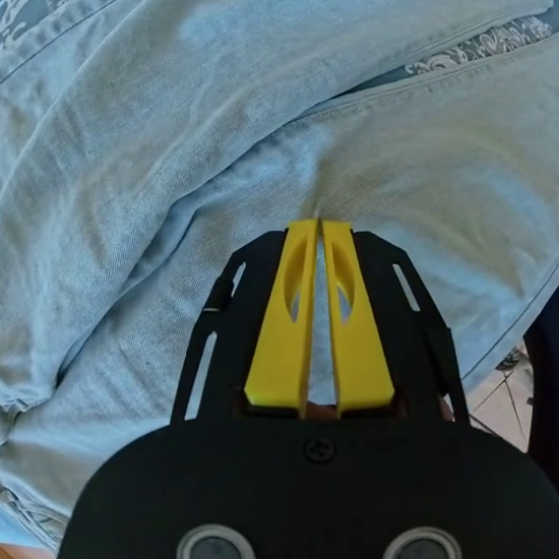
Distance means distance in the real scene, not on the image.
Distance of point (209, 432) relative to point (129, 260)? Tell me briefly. Straight line: 15.9 centimeters.
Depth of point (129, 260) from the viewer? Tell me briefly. Estimated at 18.3 centimeters.
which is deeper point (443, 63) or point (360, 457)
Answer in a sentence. The farther one is point (443, 63).
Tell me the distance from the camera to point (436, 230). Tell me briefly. Depth: 22.1 centimeters.
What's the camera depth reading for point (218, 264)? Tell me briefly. Somewhere near 20.8 centimeters.
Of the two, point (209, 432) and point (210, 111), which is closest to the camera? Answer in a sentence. Point (209, 432) is the nearer one.
